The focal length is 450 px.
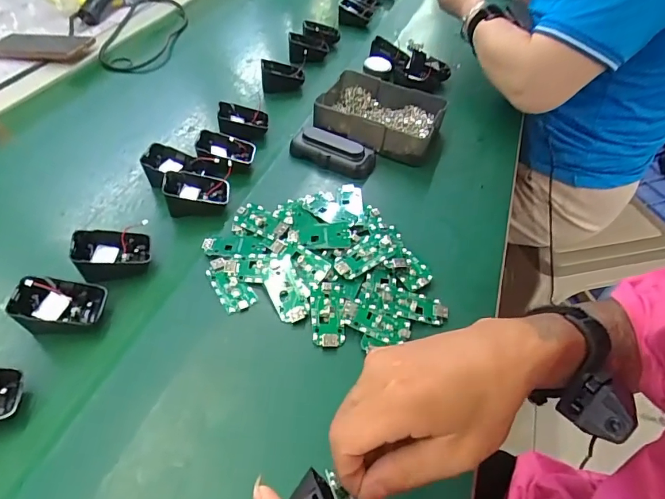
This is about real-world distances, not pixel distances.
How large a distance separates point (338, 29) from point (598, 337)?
2.471 ft

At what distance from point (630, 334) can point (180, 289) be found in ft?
1.28

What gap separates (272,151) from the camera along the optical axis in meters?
0.60

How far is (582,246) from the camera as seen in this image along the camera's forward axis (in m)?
0.87

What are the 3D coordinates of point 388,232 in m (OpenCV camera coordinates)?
(0.061, -0.018, 0.488)

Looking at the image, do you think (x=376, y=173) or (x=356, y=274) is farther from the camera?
(x=376, y=173)

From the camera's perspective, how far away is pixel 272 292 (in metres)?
0.43

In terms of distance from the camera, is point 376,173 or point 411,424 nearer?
point 411,424

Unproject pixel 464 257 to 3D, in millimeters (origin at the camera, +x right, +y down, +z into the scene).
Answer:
(142, 8, 485)

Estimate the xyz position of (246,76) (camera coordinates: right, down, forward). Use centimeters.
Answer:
(-15.6, -31.4, 81.6)

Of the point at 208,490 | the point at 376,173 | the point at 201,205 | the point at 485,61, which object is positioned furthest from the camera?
the point at 485,61

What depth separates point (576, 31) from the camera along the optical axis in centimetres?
59.0

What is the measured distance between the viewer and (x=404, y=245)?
0.48 metres

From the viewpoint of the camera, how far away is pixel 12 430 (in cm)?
35.3

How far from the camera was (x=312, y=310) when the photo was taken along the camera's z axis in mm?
418

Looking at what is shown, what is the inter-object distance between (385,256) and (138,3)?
0.86 meters

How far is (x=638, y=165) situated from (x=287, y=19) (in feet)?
3.08

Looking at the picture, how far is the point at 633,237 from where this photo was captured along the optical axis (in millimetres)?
887

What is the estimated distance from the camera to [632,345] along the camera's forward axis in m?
0.36

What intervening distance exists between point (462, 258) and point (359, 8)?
695mm

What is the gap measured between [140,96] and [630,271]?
996 mm

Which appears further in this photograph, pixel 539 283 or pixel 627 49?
pixel 539 283

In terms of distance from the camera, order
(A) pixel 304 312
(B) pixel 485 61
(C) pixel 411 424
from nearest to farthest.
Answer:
1. (C) pixel 411 424
2. (A) pixel 304 312
3. (B) pixel 485 61
